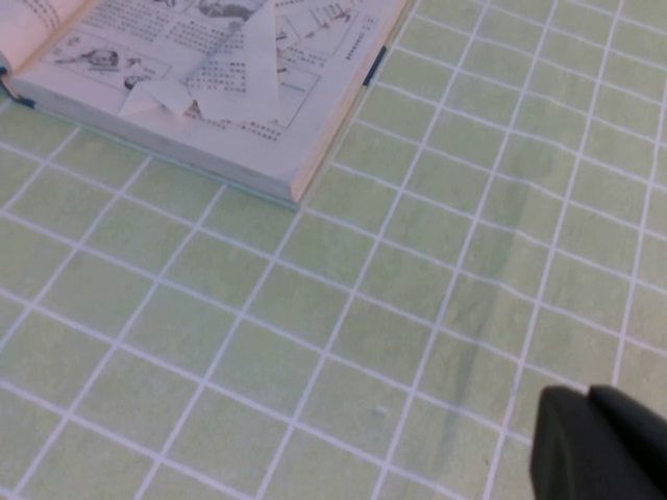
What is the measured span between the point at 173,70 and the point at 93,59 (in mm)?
48

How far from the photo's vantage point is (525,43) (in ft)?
1.54

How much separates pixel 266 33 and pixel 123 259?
0.18m

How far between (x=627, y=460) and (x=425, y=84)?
37.7 cm

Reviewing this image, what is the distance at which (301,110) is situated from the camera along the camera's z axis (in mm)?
384

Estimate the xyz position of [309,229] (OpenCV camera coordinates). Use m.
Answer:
(-0.013, -0.020, 0.364)

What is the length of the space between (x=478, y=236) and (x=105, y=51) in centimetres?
25.4

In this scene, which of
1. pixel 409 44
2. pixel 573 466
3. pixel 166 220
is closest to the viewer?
pixel 573 466

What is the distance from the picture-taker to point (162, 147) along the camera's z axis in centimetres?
37.2

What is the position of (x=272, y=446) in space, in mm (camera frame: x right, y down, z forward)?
(-28, 86, 299)

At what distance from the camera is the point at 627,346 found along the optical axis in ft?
1.14

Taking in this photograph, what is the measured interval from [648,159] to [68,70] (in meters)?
0.37

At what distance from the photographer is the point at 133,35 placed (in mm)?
402

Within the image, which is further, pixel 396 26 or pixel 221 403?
pixel 396 26

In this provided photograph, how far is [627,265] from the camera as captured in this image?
37.6 centimetres

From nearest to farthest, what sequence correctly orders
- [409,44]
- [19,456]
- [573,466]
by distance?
[573,466] < [19,456] < [409,44]

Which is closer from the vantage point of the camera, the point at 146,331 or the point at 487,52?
the point at 146,331

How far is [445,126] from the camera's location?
417mm

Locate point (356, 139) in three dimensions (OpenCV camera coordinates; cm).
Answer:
(1.6, -8.0, 40.3)

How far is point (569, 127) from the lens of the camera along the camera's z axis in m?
0.43

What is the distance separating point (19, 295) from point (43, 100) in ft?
0.42

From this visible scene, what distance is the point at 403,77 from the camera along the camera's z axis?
1.431ft

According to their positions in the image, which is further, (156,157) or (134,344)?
(156,157)
